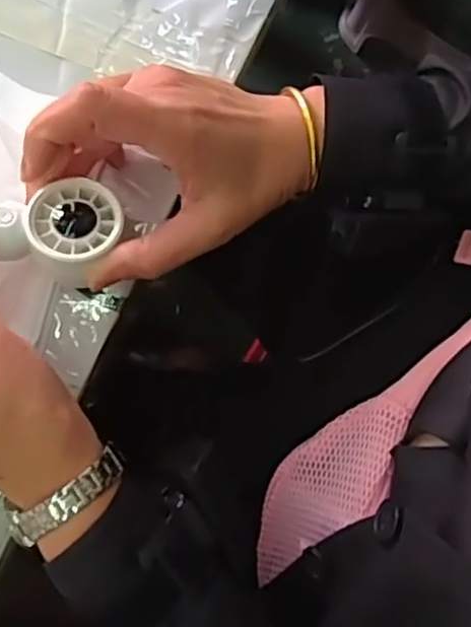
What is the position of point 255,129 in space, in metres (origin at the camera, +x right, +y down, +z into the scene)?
(0.010, -0.090, 0.325)

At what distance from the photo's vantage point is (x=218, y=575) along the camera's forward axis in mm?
355

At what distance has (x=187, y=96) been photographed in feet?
1.008

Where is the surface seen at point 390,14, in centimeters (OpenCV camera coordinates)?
(25.0, -48.4, 106.3)

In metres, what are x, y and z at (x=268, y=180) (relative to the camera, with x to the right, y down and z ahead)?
(0.016, -0.068, 0.338)

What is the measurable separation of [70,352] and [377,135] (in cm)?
19.6

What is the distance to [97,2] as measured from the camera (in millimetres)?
378

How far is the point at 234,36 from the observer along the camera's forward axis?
0.379 metres

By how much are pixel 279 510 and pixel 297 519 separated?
0.059 ft

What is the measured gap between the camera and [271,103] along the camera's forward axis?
353 millimetres

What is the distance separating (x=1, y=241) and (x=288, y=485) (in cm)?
21.4

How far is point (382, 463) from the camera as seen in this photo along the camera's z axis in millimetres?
368

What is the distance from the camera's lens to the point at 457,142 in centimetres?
34.8

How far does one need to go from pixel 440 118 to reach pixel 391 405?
154 millimetres

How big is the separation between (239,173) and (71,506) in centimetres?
16.7

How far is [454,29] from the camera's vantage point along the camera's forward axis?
108.5cm

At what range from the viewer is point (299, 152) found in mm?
346
